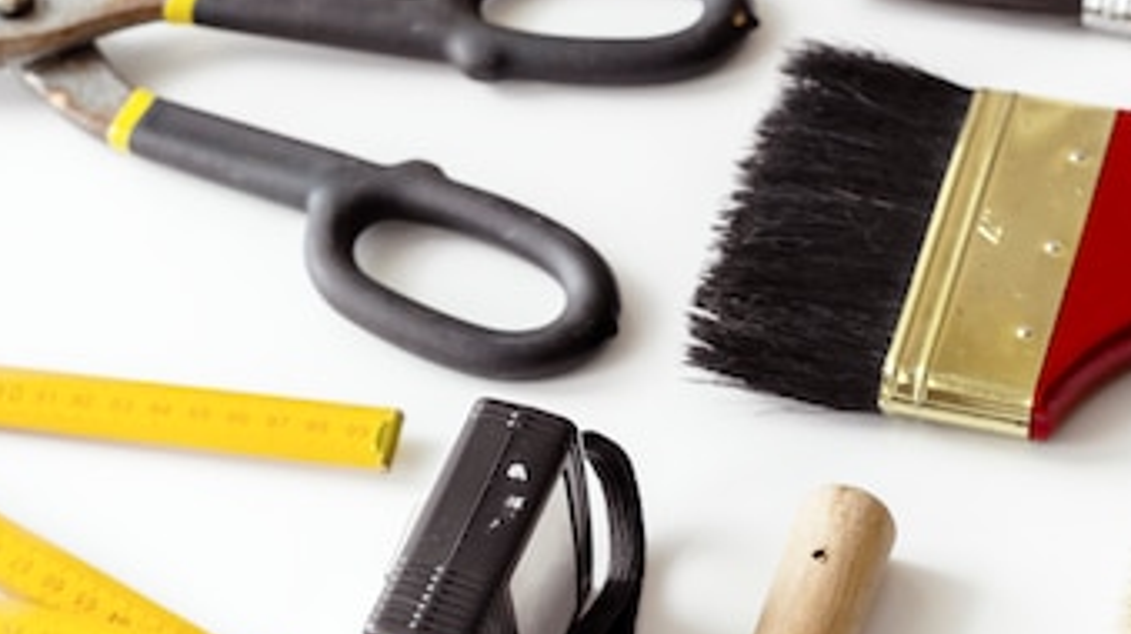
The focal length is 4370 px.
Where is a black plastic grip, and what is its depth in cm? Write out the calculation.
Position in the image: (492, 38)
Opposite edges: (191, 11), (752, 11)
Apparent size = 752 - 191 = 561 px
Physical size ≈ 12.5 cm
Distance from the camera = focal length * physical size / apparent size = 4370 * 12.5 / 561 = 97.4 cm
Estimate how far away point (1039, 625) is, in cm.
87.6
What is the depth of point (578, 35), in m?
0.989
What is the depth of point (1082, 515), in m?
0.893
